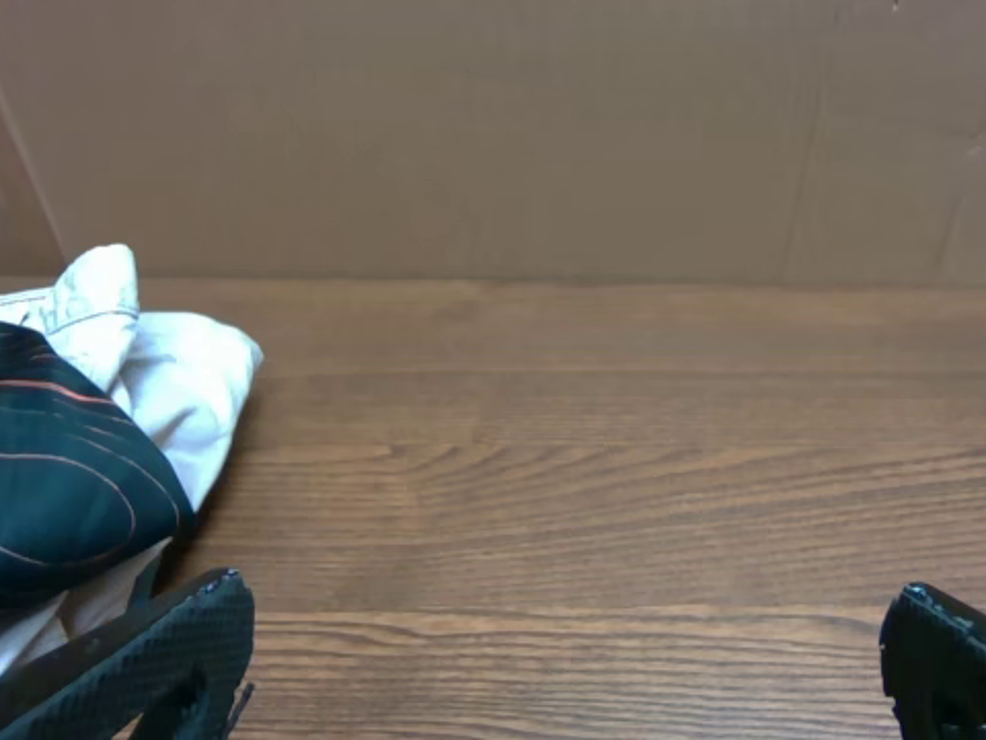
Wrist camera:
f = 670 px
1. The black garment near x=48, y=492, left or right of the fingertips, and how much, in meters? Positive means left.
+0.165
2. Say whether the cloth near x=171, y=362 is less than 0.7 meters from the pincer tips. Answer yes or no.
yes
3. Measured only along the gripper's pointing direction, how far away from the fingertips is the black garment, in meters?
0.099
